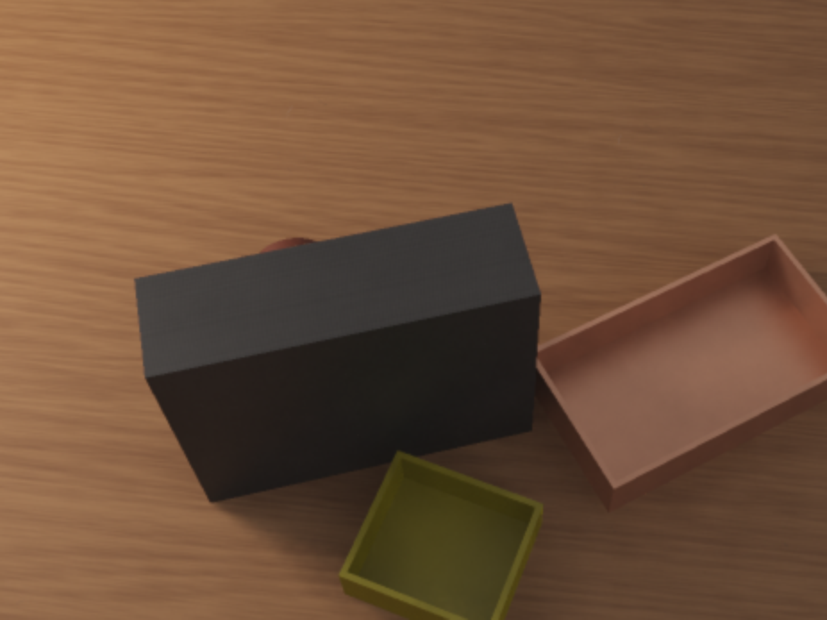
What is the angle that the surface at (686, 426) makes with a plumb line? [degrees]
Roughly 90°.
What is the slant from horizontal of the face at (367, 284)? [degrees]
Roughly 0°.
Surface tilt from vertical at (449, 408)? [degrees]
Roughly 0°.
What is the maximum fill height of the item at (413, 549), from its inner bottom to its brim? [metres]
Roughly 0.027m.
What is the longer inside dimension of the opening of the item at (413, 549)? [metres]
Roughly 0.079m.
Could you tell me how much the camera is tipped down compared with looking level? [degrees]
Roughly 58°.
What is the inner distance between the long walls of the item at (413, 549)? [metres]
Roughly 0.070m.
